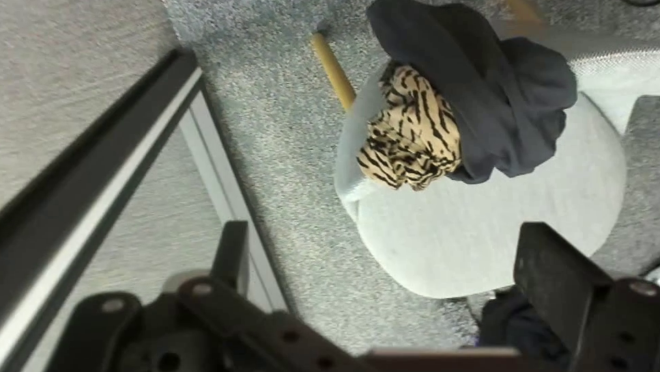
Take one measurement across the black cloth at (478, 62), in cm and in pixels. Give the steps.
Actual size: about 18.8 cm
Endpoints: (448, 5), (534, 168)
Size in the image = sqrt((534 - 448)^2 + (168 - 5)^2) = 184 px
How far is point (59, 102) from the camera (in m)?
1.32
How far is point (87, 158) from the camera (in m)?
0.66
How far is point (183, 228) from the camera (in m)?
1.45
